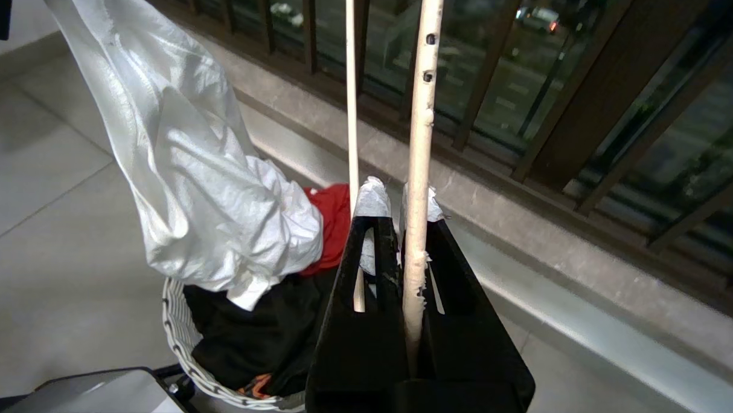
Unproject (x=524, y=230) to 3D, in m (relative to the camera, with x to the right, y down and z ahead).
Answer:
(0.301, 0.046, 0.751)

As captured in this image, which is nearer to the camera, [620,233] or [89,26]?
[89,26]

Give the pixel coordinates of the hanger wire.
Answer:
(420, 139)

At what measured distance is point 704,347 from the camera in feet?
2.098

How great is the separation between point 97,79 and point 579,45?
60.8 centimetres

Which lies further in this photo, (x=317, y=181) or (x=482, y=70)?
(x=317, y=181)

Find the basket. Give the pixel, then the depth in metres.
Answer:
(179, 326), 0.568 metres

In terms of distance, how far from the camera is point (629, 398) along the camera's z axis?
836 millimetres

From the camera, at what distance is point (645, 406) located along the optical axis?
0.828m

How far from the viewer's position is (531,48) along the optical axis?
618mm

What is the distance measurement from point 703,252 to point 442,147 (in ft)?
1.579

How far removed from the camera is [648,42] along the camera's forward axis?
51.2 cm

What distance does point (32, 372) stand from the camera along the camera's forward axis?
2.628 feet

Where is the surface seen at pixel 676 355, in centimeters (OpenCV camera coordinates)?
(57.3, 27.6, 72.5)

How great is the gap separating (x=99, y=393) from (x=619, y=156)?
89.0 cm

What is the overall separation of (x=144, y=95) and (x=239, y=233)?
18.2 cm

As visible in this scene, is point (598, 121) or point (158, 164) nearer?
point (158, 164)

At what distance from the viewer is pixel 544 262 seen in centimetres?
71.7

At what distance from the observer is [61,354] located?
0.826 m
